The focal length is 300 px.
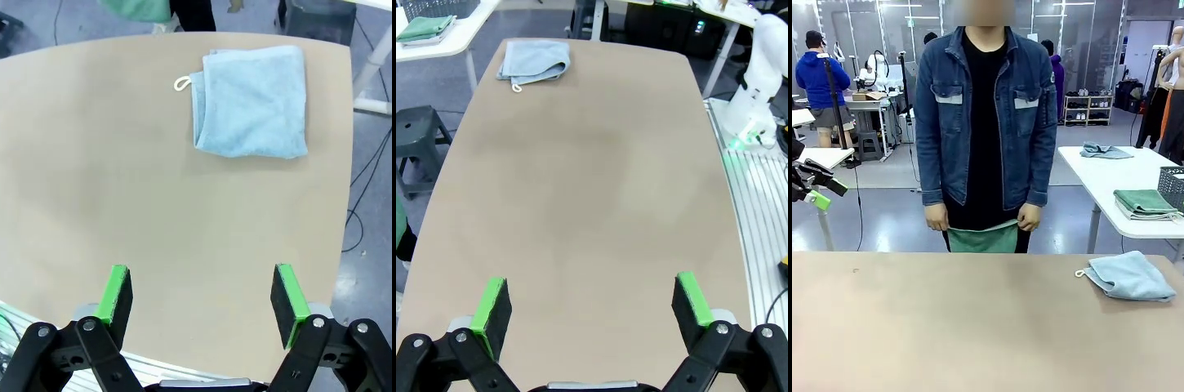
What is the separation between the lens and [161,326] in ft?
1.565

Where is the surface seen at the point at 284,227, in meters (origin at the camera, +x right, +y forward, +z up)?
(0.137, 0.443, -0.048)

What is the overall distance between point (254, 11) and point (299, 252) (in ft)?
4.734

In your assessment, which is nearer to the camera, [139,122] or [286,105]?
[286,105]

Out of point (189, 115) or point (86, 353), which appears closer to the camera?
point (86, 353)

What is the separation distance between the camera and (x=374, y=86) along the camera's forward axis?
3.972 feet

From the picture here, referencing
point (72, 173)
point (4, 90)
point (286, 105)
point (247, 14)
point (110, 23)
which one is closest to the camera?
point (286, 105)

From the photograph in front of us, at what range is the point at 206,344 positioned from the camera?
1.505 ft

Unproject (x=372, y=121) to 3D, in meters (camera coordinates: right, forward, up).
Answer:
(0.841, 1.209, 0.359)

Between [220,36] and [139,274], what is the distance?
1.458ft

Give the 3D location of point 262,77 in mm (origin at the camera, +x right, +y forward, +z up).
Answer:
(105, 436, 188)

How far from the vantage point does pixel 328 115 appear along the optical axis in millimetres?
437

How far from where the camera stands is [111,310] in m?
0.118

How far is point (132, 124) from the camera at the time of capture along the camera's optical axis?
0.507m

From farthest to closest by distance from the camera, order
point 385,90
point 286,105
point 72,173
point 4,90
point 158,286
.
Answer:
point 385,90
point 4,90
point 72,173
point 158,286
point 286,105

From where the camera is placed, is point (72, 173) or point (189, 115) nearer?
point (189, 115)

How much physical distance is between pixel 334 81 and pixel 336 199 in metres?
0.196

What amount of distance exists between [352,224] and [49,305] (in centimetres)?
122.7

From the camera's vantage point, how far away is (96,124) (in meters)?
0.523

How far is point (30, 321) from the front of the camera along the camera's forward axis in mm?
706

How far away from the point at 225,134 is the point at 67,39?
174.8 cm

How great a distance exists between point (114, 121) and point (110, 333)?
1.514ft

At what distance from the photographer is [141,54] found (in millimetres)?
513
